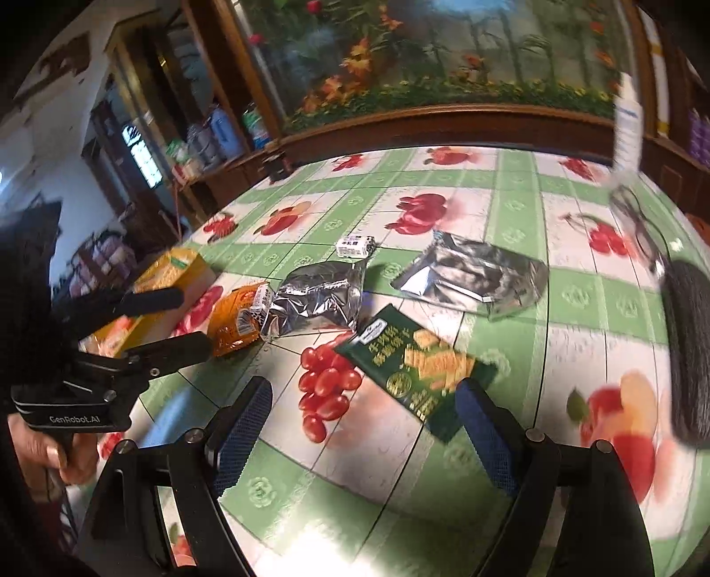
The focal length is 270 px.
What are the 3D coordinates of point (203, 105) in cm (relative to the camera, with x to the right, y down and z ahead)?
(-123.4, -155.0, 142.1)

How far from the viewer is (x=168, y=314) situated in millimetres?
264

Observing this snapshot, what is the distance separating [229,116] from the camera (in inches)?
45.46

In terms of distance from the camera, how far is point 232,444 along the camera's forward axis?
7.3cm

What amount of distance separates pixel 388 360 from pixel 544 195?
265 mm

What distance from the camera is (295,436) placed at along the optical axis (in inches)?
5.94

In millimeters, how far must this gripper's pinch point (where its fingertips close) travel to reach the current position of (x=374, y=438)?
39

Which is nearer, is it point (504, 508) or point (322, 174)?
point (504, 508)

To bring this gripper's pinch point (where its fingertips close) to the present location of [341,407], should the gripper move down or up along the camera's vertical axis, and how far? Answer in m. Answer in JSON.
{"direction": "down", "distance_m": 0.025}

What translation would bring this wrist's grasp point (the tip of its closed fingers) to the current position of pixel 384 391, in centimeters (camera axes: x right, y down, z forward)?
(1.2, 1.4, 2.7)

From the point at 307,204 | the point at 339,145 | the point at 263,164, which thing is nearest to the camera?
the point at 307,204

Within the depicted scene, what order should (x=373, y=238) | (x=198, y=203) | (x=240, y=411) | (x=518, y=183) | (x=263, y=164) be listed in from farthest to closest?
(x=198, y=203) → (x=263, y=164) → (x=518, y=183) → (x=373, y=238) → (x=240, y=411)

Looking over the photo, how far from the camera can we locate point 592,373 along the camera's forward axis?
0.117 meters

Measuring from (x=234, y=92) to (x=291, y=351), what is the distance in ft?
5.521

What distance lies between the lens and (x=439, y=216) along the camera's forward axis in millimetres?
266

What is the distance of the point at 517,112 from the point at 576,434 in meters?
1.077

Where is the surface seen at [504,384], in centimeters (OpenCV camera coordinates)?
(8.2, 4.5, 13.7)

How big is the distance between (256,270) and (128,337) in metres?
0.174

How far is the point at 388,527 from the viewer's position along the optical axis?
103mm

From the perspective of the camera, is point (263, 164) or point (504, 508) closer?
point (504, 508)

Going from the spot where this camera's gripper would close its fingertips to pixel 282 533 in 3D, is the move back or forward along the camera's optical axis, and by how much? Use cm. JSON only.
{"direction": "back", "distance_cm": 2.1}

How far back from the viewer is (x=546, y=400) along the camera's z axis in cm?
12.0

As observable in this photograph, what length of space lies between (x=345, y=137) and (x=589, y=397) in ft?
4.242

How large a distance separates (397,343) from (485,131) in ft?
3.452

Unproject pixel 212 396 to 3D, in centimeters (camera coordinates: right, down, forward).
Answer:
(-12.2, 7.4, 19.1)

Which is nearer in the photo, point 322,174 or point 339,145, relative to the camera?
point 322,174

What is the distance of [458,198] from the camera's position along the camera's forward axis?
0.282m
